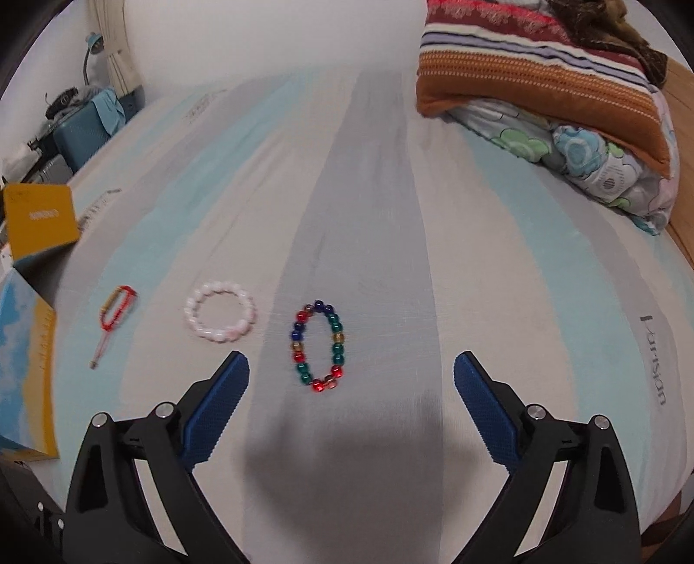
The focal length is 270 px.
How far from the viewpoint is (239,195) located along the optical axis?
13.79 inches

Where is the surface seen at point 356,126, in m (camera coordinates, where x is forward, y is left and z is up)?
(0.508, -0.005, 0.338)

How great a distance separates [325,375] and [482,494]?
0.536 feet

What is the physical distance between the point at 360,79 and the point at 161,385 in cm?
93.7

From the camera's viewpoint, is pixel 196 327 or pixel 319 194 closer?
pixel 196 327

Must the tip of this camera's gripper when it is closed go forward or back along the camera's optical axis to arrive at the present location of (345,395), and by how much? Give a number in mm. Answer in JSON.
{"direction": "forward", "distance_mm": 63}

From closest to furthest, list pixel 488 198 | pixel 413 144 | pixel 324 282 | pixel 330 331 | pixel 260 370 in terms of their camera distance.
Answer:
pixel 260 370 < pixel 330 331 < pixel 324 282 < pixel 488 198 < pixel 413 144

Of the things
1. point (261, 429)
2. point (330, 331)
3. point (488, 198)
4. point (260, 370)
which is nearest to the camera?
point (261, 429)

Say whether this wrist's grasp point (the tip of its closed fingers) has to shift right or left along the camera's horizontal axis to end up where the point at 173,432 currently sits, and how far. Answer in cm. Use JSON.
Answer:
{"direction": "left", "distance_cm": 5.6}

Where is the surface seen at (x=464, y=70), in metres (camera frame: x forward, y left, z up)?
(0.416, -0.246, 0.474)

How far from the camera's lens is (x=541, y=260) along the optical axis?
0.279m

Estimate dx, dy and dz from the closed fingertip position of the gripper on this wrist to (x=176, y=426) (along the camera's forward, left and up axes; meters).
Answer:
(-0.069, 0.056, -0.008)

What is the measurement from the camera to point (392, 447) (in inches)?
6.62

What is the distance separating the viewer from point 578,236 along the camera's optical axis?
1.039 ft

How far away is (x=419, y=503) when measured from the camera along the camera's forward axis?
5.52 inches

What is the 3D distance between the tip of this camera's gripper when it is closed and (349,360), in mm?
84

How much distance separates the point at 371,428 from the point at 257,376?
98mm

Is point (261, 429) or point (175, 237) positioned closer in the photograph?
point (261, 429)

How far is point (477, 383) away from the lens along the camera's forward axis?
0.290 feet

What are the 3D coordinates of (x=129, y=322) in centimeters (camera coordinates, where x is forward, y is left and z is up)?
(21.4, 24.7, -4.4)

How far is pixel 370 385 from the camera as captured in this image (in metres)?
0.197

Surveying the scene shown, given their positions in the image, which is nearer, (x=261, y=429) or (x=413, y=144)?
(x=261, y=429)

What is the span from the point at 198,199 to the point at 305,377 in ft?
1.075

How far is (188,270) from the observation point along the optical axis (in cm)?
26.1

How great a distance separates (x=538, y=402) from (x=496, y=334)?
0.259 ft

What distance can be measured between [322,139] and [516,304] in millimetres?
439

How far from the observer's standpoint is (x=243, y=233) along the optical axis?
0.299m
